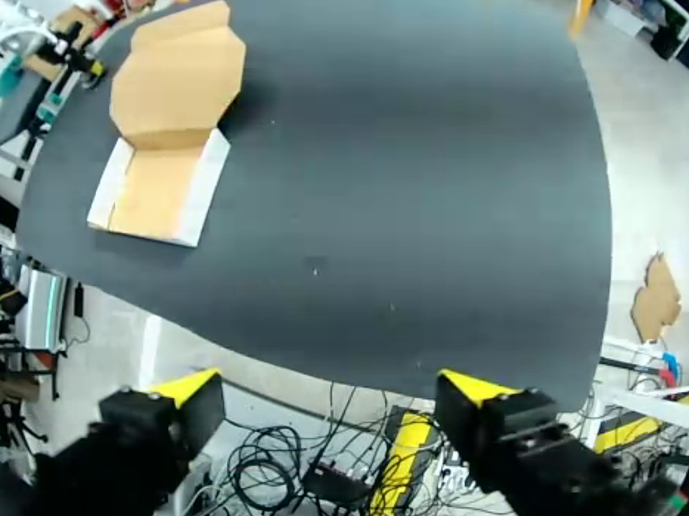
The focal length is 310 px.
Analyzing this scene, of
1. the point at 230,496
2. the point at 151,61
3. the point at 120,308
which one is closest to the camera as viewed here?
the point at 151,61

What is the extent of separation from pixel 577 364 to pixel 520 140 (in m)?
0.273

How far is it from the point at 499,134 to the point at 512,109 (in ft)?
0.176

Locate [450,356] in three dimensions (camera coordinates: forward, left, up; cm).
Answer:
(28.6, -10.7, -9.7)

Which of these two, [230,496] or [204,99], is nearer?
[204,99]

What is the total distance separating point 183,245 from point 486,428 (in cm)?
36.4

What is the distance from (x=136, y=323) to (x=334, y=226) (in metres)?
1.299

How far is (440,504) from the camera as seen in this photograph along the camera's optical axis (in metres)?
0.847

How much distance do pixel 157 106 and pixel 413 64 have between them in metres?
0.361

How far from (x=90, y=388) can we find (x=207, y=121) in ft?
5.550

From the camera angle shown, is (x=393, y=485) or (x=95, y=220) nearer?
(x=95, y=220)

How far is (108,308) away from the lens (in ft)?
3.952

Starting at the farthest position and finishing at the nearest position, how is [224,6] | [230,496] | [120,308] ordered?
[120,308]
[230,496]
[224,6]

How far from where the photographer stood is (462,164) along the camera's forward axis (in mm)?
322

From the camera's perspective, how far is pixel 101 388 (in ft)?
3.702

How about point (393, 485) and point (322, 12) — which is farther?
point (393, 485)

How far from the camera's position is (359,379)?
0.293 meters

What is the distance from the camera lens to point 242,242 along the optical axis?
1.110ft

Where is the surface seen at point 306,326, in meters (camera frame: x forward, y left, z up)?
(0.310, 0.039, -0.070)

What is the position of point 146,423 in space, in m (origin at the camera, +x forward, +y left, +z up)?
(0.059, 0.050, -0.043)

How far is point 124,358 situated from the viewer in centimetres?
113.7

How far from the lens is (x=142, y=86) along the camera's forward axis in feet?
1.071

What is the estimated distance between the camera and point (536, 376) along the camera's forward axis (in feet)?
0.877
